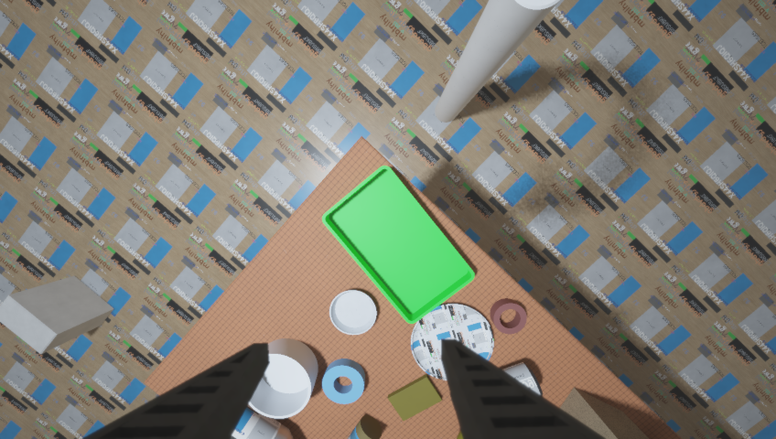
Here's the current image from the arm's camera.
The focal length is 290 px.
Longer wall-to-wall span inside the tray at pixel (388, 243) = 21 cm
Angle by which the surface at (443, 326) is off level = 0 degrees
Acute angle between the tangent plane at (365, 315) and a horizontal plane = 1 degree
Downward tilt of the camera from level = 82 degrees
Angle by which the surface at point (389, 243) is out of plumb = 90 degrees
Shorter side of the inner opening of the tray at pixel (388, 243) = 12 cm
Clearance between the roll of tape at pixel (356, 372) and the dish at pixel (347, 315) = 5 cm
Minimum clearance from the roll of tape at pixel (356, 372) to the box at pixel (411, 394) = 5 cm
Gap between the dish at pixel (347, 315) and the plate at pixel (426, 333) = 6 cm
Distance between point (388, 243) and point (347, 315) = 14 cm
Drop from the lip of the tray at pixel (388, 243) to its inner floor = 2 cm
